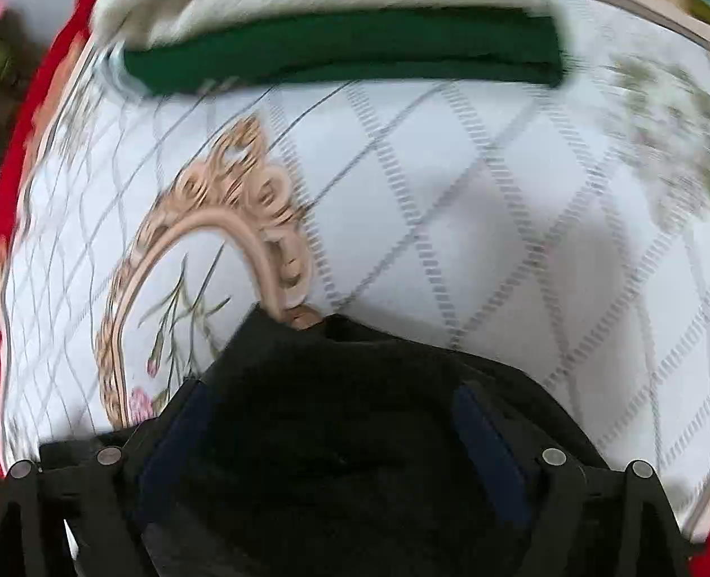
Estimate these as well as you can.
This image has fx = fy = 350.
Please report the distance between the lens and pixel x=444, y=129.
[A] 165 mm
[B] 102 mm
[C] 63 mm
[A]
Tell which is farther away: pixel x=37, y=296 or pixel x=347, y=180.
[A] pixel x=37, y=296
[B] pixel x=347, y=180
[A]
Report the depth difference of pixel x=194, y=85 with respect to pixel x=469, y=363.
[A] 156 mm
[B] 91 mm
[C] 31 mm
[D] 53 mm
[D]
